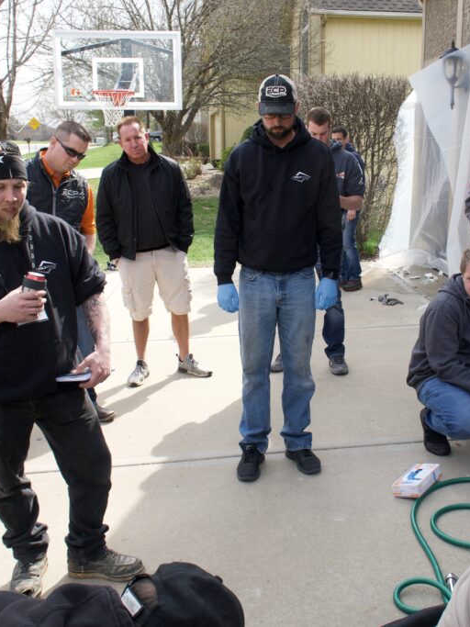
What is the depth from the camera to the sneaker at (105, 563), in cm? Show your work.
Edge pixels: (67, 561), (144, 567)
Actual span across the line of sight ≈ 29.5 cm
Apparent span = sqrt((144 - 67)^2 + (567 - 561)^2) = 77 px
Focal length ≈ 700 px
Distance from the camera = focal length * actual span / apparent span = 700 * 29.5 / 77 = 268.2 cm
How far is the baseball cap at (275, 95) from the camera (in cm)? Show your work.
Edge pixels: (277, 74), (277, 114)
Actual span across the line of sight ≈ 17.7 cm
Apparent span = 114 - 74 = 40 px
Distance from the camera = focal length * actual span / apparent span = 700 * 17.7 / 40 = 309.8 cm
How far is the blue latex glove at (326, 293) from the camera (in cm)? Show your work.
Edge pixels: (325, 277), (325, 310)
Actual span across the line of sight ≈ 15.7 cm
Apparent span = 310 - 277 = 33 px
Distance from the camera = focal length * actual span / apparent span = 700 * 15.7 / 33 = 333.0 cm
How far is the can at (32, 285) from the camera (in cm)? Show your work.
Edge pixels: (31, 271), (33, 322)
Actual span across the line of sight ≈ 15.3 cm
Apparent span = sqrt((33 - 31)^2 + (322 - 271)^2) = 51 px
Distance from the camera = focal length * actual span / apparent span = 700 * 15.3 / 51 = 210.0 cm
